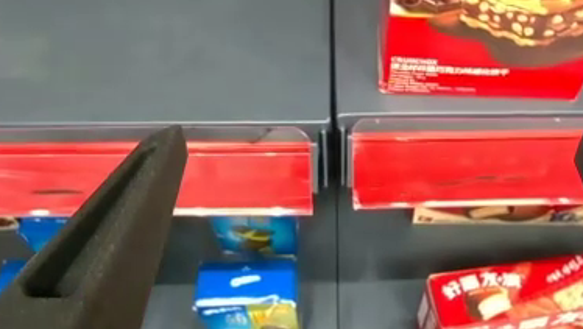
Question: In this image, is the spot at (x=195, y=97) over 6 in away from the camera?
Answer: Yes

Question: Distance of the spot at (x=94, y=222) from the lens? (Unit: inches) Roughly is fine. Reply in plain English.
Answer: The spot at (x=94, y=222) has a depth from the camera of 4 in.

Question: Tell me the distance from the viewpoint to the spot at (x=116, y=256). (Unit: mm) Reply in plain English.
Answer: The spot at (x=116, y=256) lies at roughly 89 mm from the camera.

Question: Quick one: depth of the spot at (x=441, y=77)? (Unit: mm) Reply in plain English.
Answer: Relative to the camera, the spot at (x=441, y=77) sits at a depth of 231 mm.

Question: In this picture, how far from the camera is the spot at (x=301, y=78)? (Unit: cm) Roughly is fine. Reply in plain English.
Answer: From where the picture was taken, the spot at (x=301, y=78) is about 26 cm away.

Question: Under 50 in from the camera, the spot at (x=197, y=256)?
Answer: Yes

